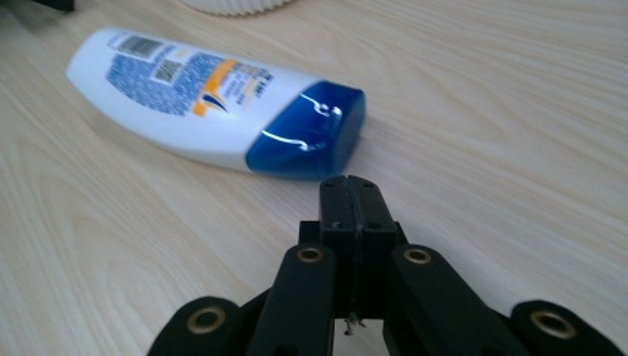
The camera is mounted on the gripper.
### Does the width of the smooth white plastic bottle exceed 2 cm?
Yes.

### Need depth of the smooth white plastic bottle from the camera. Report lengths in cm.
14.4

